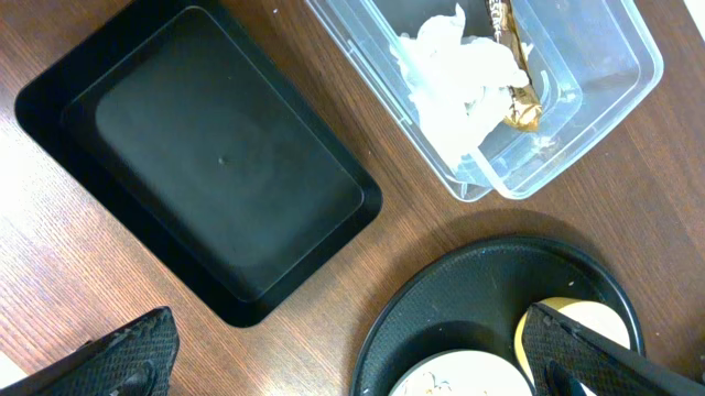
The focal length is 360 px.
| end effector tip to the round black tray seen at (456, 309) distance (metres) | 0.336 |
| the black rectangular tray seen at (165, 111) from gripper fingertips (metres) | 0.318 |
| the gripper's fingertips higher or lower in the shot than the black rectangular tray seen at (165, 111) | lower |
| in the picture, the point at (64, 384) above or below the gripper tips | below |
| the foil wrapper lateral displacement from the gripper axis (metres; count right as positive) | 0.174 |
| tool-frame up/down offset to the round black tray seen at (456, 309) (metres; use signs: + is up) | -0.214 |
